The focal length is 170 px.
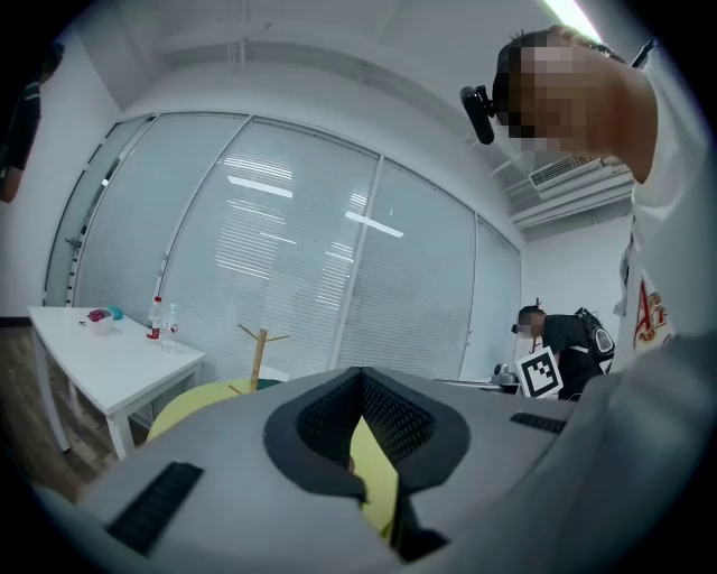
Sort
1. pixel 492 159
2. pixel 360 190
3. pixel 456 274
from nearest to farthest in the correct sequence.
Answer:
pixel 360 190 → pixel 456 274 → pixel 492 159

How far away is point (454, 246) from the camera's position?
128.4cm

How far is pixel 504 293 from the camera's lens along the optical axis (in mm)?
1514

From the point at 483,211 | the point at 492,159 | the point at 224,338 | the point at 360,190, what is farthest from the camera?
the point at 492,159

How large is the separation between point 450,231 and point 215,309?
5.707ft

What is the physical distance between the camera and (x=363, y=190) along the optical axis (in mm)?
1074

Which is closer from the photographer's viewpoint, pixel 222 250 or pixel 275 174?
pixel 222 250

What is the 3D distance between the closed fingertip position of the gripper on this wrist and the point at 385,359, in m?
0.996

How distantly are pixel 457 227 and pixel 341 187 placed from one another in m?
1.046

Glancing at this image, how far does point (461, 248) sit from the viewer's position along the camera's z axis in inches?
51.60

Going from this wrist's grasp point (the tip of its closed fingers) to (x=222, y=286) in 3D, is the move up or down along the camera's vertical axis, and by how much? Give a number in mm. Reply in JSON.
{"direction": "up", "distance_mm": 53}

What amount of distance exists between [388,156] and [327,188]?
2.007ft

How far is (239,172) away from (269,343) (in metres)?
1.063

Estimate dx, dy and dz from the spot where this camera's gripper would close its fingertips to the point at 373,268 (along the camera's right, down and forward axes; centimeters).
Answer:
(8.7, -16.4, 92.4)

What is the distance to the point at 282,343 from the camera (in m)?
0.842

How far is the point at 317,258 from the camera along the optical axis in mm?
940

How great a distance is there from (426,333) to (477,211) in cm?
139.7

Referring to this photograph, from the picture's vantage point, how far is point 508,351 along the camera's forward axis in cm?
148.3

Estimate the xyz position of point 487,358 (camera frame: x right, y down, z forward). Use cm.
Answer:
(126.2, 70.0, 133.7)

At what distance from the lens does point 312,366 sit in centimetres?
87.6

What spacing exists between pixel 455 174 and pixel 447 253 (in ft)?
3.165

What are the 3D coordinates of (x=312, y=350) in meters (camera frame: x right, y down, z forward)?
(-0.256, 0.355, 0.887)

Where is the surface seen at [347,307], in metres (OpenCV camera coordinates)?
(-0.059, 0.121, 0.952)

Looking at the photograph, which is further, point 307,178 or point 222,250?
point 307,178

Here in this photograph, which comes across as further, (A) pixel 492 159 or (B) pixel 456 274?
(A) pixel 492 159

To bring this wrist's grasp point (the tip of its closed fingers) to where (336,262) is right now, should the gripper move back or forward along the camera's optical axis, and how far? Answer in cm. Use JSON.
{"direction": "forward", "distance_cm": 86.3}

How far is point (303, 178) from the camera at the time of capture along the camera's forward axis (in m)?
0.946
